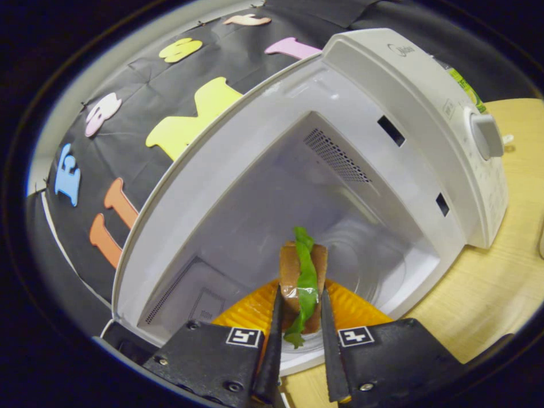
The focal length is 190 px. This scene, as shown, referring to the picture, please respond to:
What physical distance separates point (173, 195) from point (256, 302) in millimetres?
87

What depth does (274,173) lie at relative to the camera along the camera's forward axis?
249 mm

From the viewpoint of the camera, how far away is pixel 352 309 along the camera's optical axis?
8.1cm

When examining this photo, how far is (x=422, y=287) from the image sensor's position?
11.4 cm

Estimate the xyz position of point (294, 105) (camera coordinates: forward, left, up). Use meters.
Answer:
(0.081, -0.010, 0.057)

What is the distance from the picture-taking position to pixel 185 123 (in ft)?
1.634

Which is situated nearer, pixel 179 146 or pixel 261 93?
pixel 261 93

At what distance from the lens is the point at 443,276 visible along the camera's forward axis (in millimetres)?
119

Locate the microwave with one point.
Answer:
(414, 106)

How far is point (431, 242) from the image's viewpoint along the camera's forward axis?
0.337 ft

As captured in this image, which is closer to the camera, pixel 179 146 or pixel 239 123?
pixel 239 123

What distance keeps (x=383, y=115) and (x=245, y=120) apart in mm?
77

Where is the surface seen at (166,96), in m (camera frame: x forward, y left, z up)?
(0.493, 0.420, 0.456)

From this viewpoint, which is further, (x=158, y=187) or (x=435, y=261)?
(x=435, y=261)

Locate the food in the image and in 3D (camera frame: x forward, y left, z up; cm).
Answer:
(303, 272), at (11.3, -2.0, -5.1)

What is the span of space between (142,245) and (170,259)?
0.023m

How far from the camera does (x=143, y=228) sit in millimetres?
94

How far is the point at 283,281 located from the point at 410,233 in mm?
115

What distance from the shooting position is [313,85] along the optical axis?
0.078 metres
